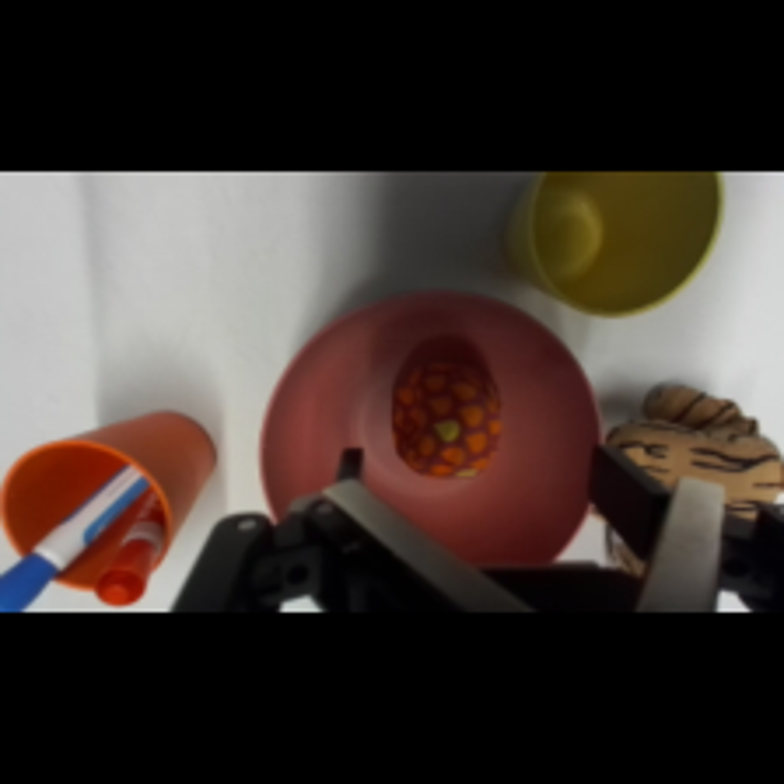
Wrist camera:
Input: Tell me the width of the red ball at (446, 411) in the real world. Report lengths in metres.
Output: 0.057 m
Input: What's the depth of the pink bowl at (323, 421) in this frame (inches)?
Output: 9.9 in
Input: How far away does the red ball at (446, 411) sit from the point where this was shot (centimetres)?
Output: 22.2 cm
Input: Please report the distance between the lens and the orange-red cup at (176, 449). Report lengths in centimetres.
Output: 22.8 cm
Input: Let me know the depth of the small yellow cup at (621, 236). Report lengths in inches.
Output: 9.0 in
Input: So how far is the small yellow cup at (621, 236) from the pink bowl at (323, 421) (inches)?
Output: 7.7 in
